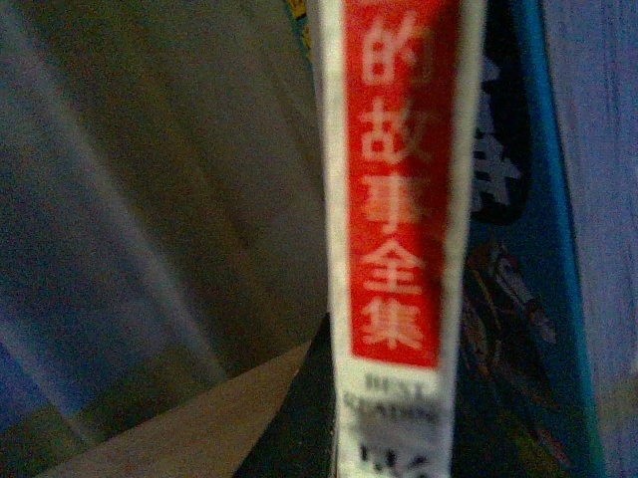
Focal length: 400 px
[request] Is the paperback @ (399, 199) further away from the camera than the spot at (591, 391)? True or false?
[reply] False.
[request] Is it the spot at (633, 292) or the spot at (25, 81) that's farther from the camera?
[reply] The spot at (25, 81).
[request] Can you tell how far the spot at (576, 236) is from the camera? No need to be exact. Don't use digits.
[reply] Eighty-three millimetres.
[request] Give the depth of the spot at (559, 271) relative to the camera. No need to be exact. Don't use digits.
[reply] Eighty-seven millimetres.
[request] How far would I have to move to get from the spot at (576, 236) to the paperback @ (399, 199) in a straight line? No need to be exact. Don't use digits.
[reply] Forty-nine millimetres.
